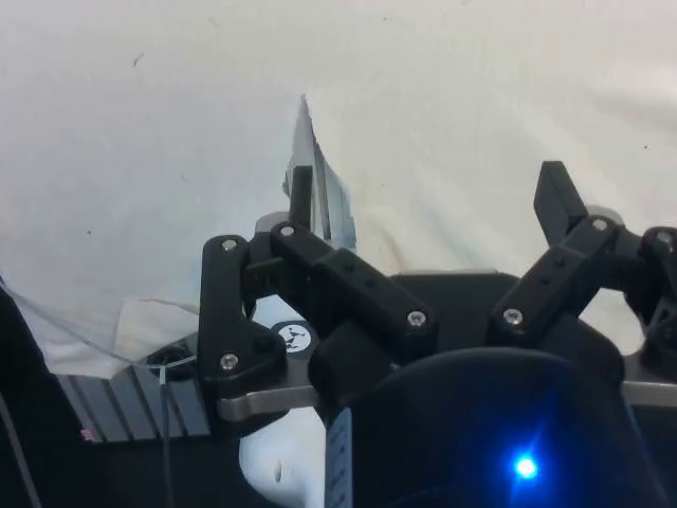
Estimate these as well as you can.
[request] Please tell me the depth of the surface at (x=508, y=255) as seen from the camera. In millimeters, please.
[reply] 717 millimeters
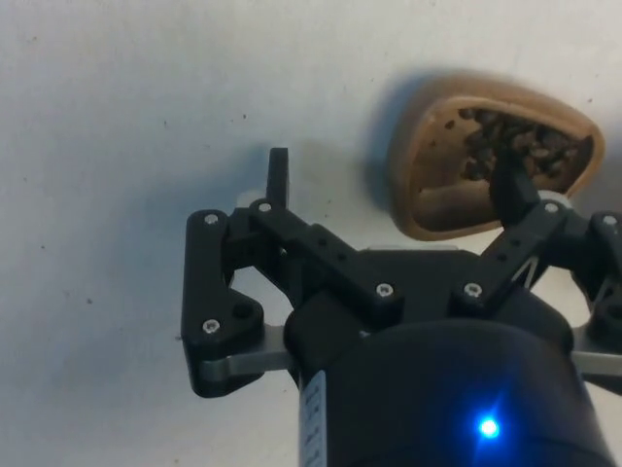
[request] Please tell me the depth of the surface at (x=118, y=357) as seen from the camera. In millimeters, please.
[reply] 333 millimeters
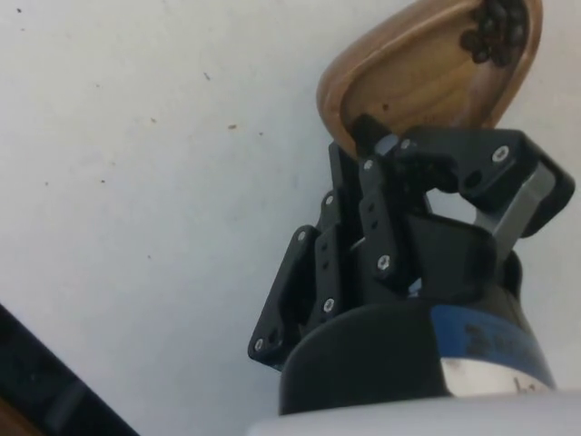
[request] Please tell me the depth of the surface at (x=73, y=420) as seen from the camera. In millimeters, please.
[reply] 640 millimeters
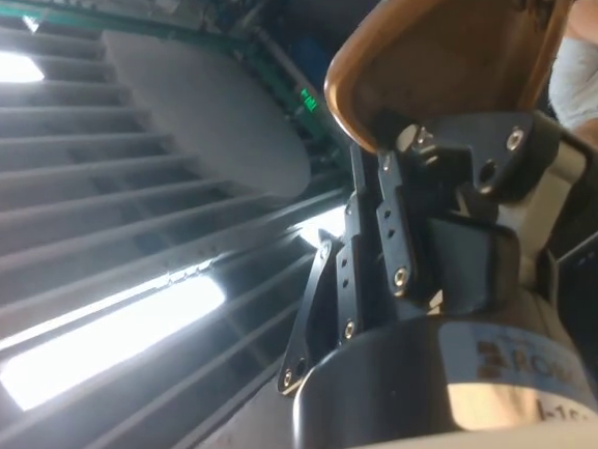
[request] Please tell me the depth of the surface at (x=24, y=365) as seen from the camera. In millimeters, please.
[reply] 1902 millimeters
